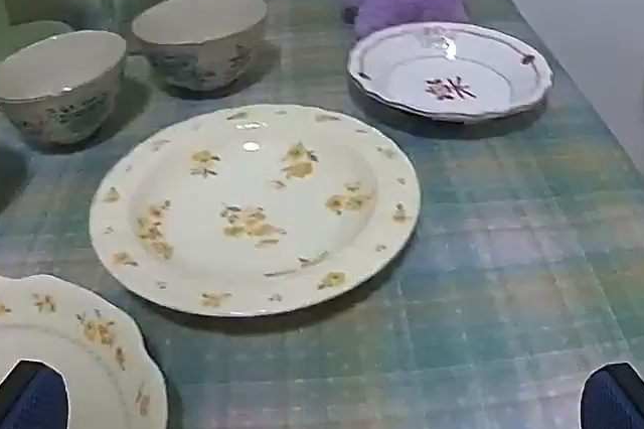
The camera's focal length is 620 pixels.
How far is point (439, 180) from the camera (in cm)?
43.7
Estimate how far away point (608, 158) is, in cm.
44.9
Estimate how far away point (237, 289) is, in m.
0.317
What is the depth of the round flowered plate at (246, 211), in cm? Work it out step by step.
Actual span: about 20.4 cm
Edge pixels: (91, 210), (419, 210)
Span in the image = 419 - 91 = 328 px
Depth = focal length * actual span / span in the image = 620 * 20.4 / 328 = 38.6 cm
